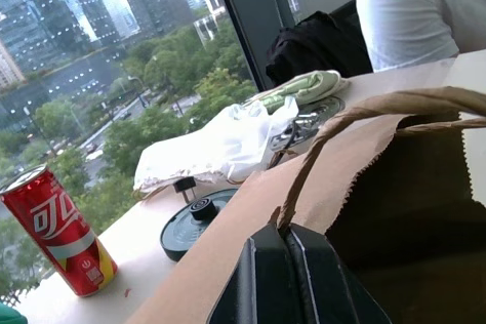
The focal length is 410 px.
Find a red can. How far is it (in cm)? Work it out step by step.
Position in the image: (35, 197)
Opposite edges: (19, 176), (104, 285)
Apparent size = sqrt((104 - 19)**2 + (285 - 176)**2) = 138 px
Physical size ~ 15.0 cm
Distance from the camera = focal length * physical size / apparent size = 410 * 15.0 / 138 = 44.6 cm
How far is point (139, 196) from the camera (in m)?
0.649
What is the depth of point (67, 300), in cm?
48.6
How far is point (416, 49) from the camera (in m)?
0.735
